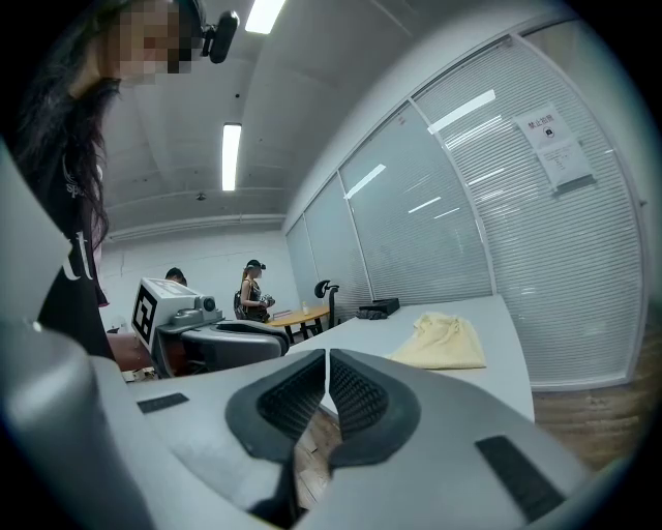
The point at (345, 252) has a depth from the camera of 188.5 centimeters.
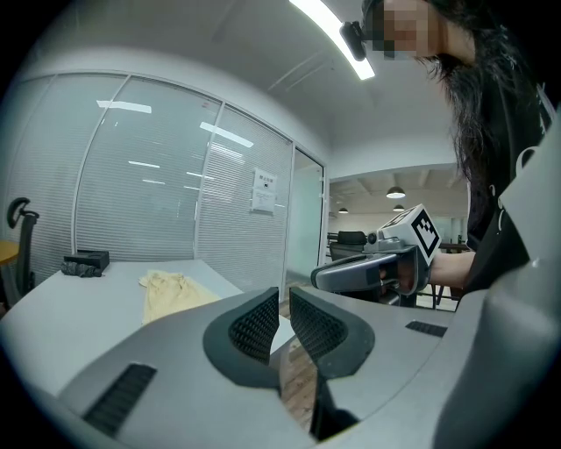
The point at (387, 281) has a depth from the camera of 13.0 centimeters.
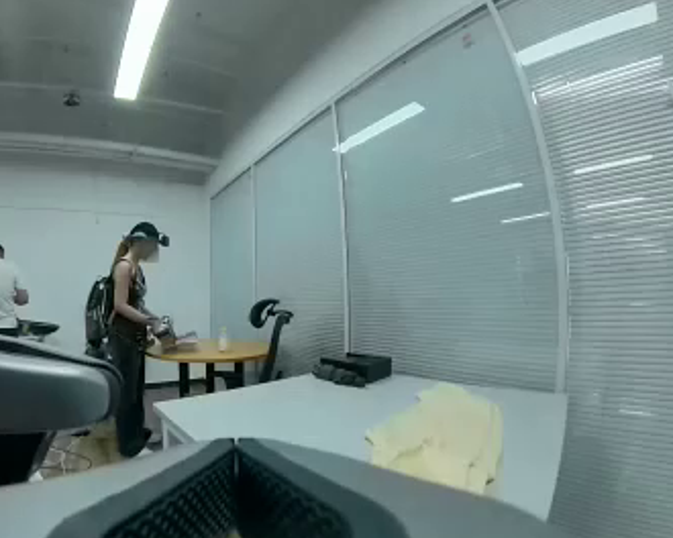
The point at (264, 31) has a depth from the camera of 257.2 centimeters.
